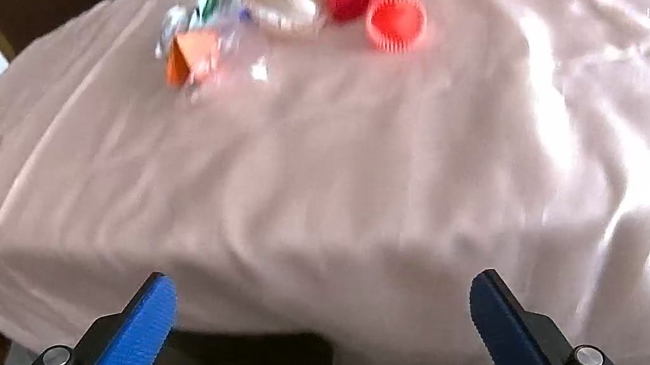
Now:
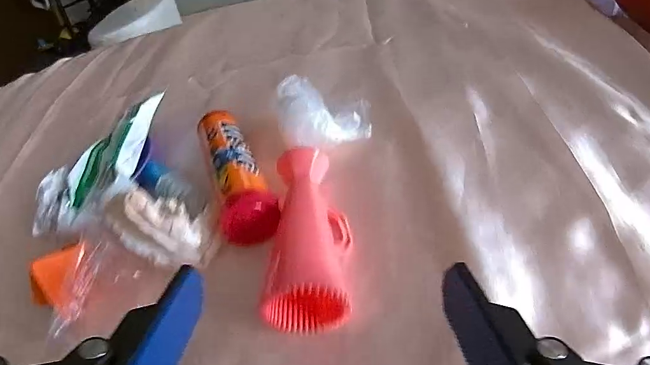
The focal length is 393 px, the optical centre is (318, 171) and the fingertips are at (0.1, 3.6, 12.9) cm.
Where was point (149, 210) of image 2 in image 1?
out of view
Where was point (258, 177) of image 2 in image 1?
out of view
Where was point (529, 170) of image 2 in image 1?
out of view
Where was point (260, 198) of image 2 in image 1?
out of view
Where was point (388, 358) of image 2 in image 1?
[454, 54]
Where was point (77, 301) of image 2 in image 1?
[214, 68]
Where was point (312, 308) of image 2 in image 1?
[401, 27]
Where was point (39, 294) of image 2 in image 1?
[180, 69]
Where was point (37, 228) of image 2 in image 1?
[161, 48]
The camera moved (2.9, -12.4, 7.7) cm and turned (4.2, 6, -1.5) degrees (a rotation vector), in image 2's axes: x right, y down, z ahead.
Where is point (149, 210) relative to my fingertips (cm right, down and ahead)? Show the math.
Same point in image 1: out of view, so can't triangulate
Estimated depth: about 15.4 cm
Right of the camera: about -7.1 cm
Down from the camera: about 1.7 cm
From the fingertips = (right, down, depth) - fingertips = (-7.1, 1.7, 15.4) - (0.1, 3.6, 12.9) = (-7.2, -1.9, 2.5) cm
If I closed now, would that point be between the fingertips? no
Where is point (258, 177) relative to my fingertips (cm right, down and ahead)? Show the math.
Same point in image 1: out of view, so can't triangulate
Estimated depth: about 19.7 cm
Right of the camera = (x - centre x) * depth / focal length = (258 - 318) * 19.7 / 393 = -3.0 cm
Down from the camera = (y - centre y) * depth / focal length = (177 - 171) * 19.7 / 393 = 0.3 cm
From the fingertips = (right, down, depth) - fingertips = (-3.0, 0.3, 19.7) - (0.1, 3.6, 12.9) = (-3.1, -3.3, 6.8) cm
If I closed now, would that point be between the fingertips? no
